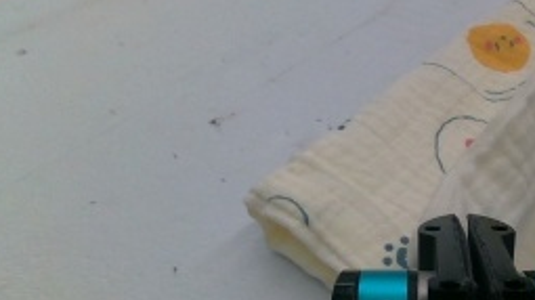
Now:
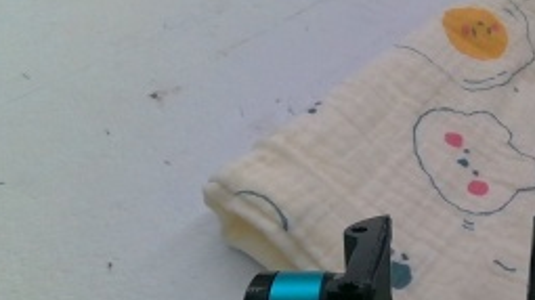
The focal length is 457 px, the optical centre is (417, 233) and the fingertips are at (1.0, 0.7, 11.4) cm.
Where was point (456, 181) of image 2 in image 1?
[474, 181]
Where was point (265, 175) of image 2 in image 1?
[292, 181]
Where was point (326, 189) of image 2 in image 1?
[346, 190]
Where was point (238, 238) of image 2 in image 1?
[279, 243]
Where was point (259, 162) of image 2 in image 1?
[288, 172]
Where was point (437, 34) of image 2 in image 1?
[462, 50]
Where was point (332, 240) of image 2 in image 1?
[349, 230]
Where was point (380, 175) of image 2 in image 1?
[401, 177]
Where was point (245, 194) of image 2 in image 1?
[275, 199]
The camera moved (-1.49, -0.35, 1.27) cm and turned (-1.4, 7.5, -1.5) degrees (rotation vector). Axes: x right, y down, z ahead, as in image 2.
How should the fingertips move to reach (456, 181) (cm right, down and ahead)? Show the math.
Match in image 1: (474, 181)
Lens distortion: small
Without the rotation = (474, 181) rotated by (1.4, -7.5, 1.5) degrees = (415, 171)
Parallax in x = 415 - 456 = -41 px
Pixels from centre = 415 - 417 = -2 px
Depth = (focal length · move right - pixels from centre · move ahead) / parallax = (457 · (-1.49) - (-2) · 1.27) / (-41) = (-680.93 - (-2.54)) / (-41) = -678.39 / (-41) = 16.5 cm
Right of the camera = (x - centre x) · depth / focal length = (456 - 417) · 16.5 / 457 = 1.4 cm
Down from the camera = (y - centre y) · depth / focal length = (181 - 233) · 16.5 / 457 = -1.9 cm
From the fingertips = (right, down, depth) - fingertips = (1.4, -1.9, 16.5) - (1.0, 0.7, 11.4) = (0.4, -2.6, 5.1) cm
Is that point where the fingertips would close? no
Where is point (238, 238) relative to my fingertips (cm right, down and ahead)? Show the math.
Match in image 1: (279, 243)
Lens distortion: small
Without the rotation = (279, 243) rotated by (1.4, -7.5, 1.5) degrees = (211, 227)
Parallax in x = 211 - 238 = -27 px
Pixels from centre = 211 - 417 = -206 px
Depth = (focal length · move right - pixels from centre · move ahead) / parallax = (457 · (-1.49) - (-206) · 1.27) / (-27) = (-680.93 - (-261.62)) / (-27) = -419.31 / (-27) = 15.5 cm
Right of the camera = (x - centre x) · depth / focal length = (238 - 417) · 15.5 / 457 = -6.1 cm
Down from the camera = (y - centre y) · depth / focal length = (238 - 233) · 15.5 / 457 = 0.2 cm
From the fingertips = (right, down, depth) - fingertips = (-6.1, 0.2, 15.5) - (1.0, 0.7, 11.4) = (-7.1, -0.5, 4.1) cm
Is that point where the fingertips would close? no
